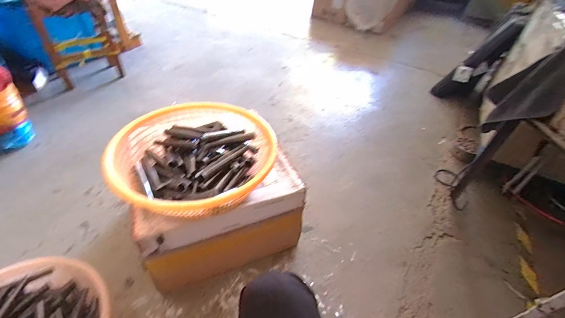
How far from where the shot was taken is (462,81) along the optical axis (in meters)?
1.747

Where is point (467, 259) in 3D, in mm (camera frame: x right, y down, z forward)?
(660, 358, 973)

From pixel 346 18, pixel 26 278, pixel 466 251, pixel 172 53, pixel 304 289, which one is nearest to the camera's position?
pixel 304 289

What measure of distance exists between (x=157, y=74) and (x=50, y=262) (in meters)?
1.448

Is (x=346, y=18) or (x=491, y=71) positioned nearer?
(x=491, y=71)

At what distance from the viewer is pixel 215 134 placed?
28.90 inches

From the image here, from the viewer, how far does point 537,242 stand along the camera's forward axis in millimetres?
1025

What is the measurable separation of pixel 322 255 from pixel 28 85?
71.74 inches

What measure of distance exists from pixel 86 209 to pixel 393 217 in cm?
116.8

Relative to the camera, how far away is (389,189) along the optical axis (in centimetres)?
117.9

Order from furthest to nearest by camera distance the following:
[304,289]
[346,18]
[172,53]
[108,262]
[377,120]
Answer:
[346,18] > [172,53] > [377,120] > [108,262] > [304,289]

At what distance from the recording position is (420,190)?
3.905 feet

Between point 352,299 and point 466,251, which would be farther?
point 466,251

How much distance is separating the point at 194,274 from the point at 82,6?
4.709 feet

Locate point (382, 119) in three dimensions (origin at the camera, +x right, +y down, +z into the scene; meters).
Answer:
(0.602, -0.236, 1.634)

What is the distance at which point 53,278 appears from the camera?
0.731 m

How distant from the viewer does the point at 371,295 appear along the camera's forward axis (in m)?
0.862

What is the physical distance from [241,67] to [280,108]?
608 mm

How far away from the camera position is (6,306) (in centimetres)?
66.2

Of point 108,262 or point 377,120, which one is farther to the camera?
point 377,120

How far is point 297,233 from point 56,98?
150.6cm

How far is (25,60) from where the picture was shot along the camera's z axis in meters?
1.480

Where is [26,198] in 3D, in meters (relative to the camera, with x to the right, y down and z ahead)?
(-0.947, 0.146, 1.008)
